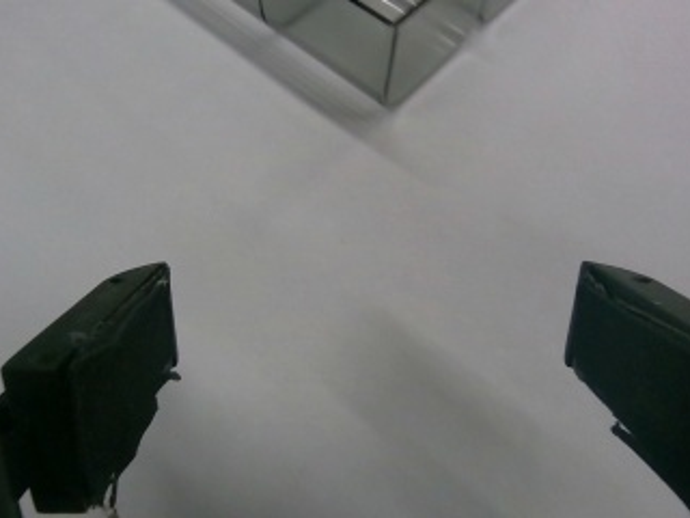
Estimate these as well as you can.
Is the box at column 382, row 44 nearer the camera than the spot at pixel column 305, row 63, or is it the reverse?
The box at column 382, row 44
Say the depth of the spot at pixel column 566, row 247.
Around 6.4 inches
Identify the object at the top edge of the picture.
It is a clear, see-through box or container with straight edges, partly cut off by the frame.
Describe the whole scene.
A plain, pale surface fills most of the view, with soft shadows across it. Part of a transparent, angular container shows at the top, and two dark gripper fingers with worn edges come in from the lower left and lower right.
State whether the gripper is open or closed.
The gripper is open, with its two fingers spread well apart.
